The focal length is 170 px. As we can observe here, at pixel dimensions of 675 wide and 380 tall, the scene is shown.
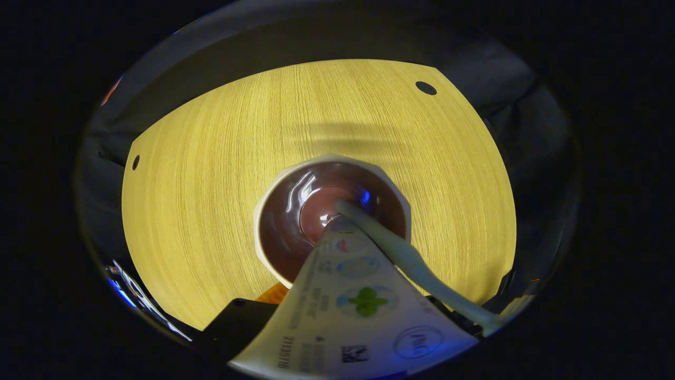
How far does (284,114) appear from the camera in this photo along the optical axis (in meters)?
0.295

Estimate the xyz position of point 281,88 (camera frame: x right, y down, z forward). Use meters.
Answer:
(-0.125, -0.277, 0.303)

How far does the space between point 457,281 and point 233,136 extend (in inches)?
23.94

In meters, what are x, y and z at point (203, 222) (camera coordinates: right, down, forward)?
(-0.268, 0.066, 0.261)

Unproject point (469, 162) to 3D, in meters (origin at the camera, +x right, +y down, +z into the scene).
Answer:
(0.303, -0.080, 0.286)

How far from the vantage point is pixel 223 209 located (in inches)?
10.33

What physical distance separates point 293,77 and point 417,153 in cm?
35.1

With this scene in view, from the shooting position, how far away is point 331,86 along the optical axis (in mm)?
305

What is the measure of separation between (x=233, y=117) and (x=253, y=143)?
0.339ft

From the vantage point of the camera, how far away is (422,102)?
0.969 feet

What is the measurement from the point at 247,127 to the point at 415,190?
14.01 inches

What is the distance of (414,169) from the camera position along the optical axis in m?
0.290

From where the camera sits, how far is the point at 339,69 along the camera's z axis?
30.7 cm

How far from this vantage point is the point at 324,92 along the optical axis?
30.4 cm

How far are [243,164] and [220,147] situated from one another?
8.3 cm

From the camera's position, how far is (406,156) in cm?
29.2

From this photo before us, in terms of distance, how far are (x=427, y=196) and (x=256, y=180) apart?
12.30 inches

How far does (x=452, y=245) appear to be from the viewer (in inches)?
10.56
